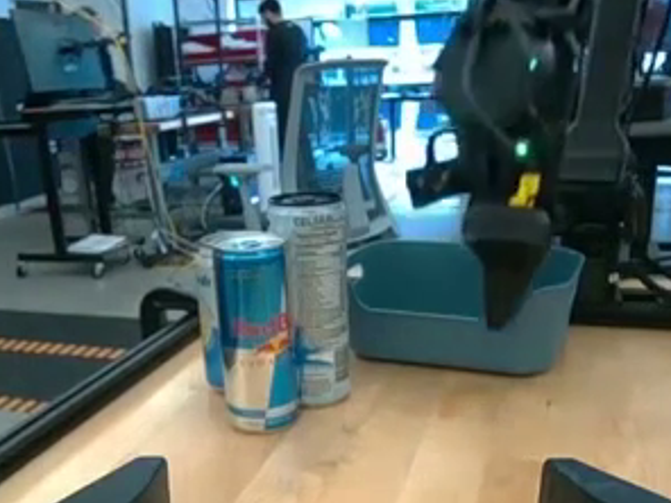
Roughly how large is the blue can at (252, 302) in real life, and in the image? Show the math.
Physical size ~ 15.2 cm
Endpoints: (245, 231), (265, 430)
Apparent size = sqrt((265 - 245)**2 + (430 - 231)**2) = 200 px
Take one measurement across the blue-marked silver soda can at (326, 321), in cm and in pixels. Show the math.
Physical size ~ 17.1 cm
Endpoints: (303, 193), (340, 400)
Apparent size = sqrt((340 - 303)**2 + (400 - 193)**2) = 210 px
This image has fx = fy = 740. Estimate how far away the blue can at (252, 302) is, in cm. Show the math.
Distance from the camera = focal length * physical size / apparent size = 740 * 15.2 / 200 = 56.2 cm
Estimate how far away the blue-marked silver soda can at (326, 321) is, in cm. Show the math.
Distance from the camera = focal length * physical size / apparent size = 740 * 17.1 / 210 = 60.3 cm
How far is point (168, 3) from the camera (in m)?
4.450
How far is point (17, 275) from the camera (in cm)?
419.3
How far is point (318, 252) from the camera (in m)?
0.562
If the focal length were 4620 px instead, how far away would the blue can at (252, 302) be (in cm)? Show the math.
Distance from the camera = focal length * physical size / apparent size = 4620 * 15.2 / 200 = 351.1 cm
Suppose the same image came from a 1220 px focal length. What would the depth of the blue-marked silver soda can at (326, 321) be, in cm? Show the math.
Distance from the camera = focal length * physical size / apparent size = 1220 * 17.1 / 210 = 99.3 cm
